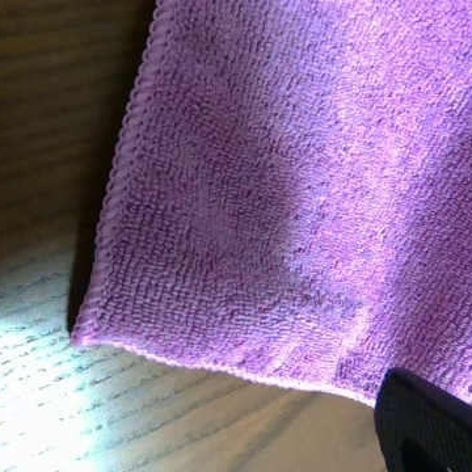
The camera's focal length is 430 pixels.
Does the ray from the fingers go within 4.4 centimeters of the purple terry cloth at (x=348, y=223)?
no
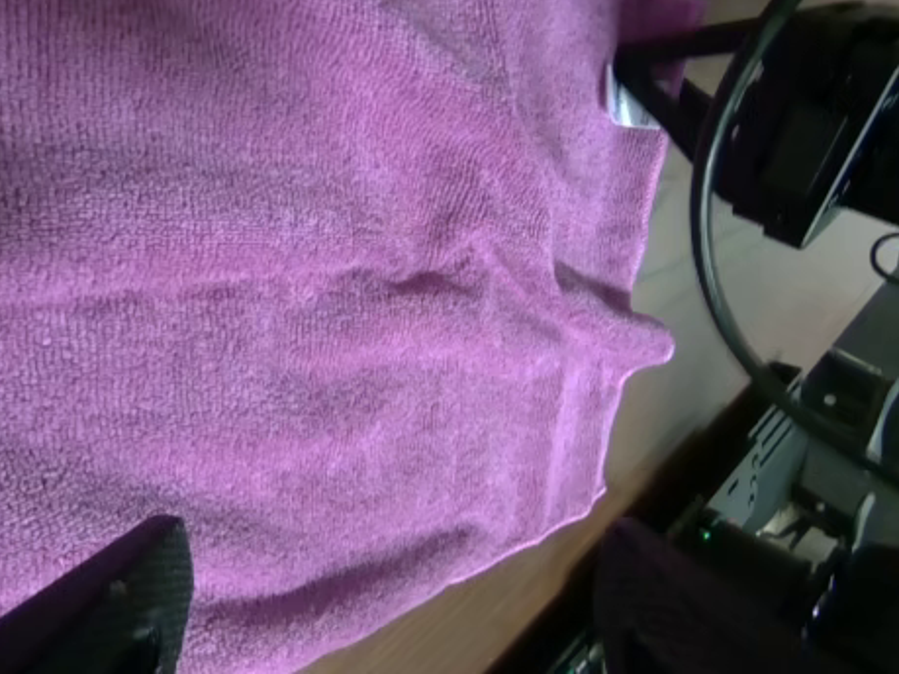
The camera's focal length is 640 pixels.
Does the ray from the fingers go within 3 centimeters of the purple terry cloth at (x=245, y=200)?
no
